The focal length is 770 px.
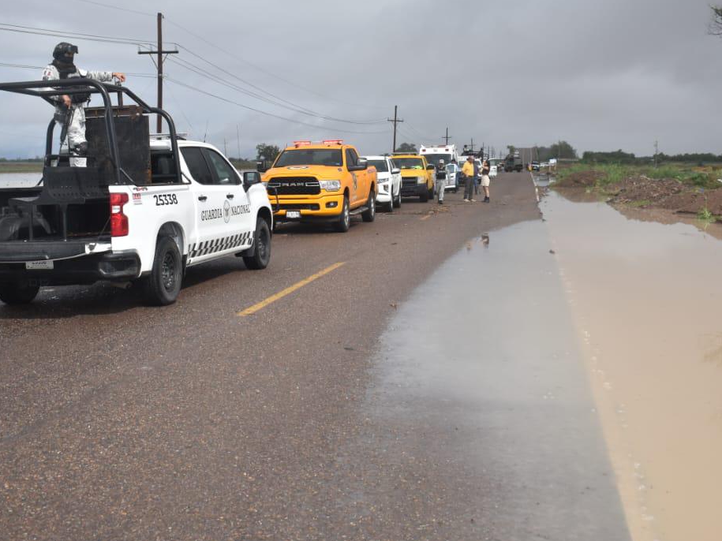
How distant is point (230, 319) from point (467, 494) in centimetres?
465

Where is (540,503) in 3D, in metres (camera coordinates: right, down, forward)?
(0.90, 1.16, 3.90)

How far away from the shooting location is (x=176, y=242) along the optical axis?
9043 millimetres

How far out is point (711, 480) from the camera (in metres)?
4.25

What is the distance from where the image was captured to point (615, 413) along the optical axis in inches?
209

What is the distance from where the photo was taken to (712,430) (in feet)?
16.4

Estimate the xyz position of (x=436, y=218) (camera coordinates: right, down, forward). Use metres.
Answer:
(2.29, -1.57, 23.43)

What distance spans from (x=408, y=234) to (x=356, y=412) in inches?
520

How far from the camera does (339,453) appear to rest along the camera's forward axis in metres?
4.47

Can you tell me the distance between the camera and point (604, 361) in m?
6.63

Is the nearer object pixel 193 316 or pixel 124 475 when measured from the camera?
pixel 124 475

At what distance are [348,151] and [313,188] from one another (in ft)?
8.04

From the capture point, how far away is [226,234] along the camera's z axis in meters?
10.6

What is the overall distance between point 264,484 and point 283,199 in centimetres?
1421

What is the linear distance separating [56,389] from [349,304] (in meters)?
4.08

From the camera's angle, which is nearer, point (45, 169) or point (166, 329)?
point (166, 329)

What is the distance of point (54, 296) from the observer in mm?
9806

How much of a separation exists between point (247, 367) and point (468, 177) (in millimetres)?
28940

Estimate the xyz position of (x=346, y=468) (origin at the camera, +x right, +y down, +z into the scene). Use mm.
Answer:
(-84, 1089, 4253)

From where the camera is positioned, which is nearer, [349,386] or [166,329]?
[349,386]

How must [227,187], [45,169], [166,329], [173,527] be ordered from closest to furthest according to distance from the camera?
[173,527] → [166,329] → [45,169] → [227,187]

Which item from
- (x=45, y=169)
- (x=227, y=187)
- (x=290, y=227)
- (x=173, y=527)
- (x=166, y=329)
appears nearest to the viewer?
(x=173, y=527)

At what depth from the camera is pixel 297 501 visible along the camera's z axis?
3.84 m
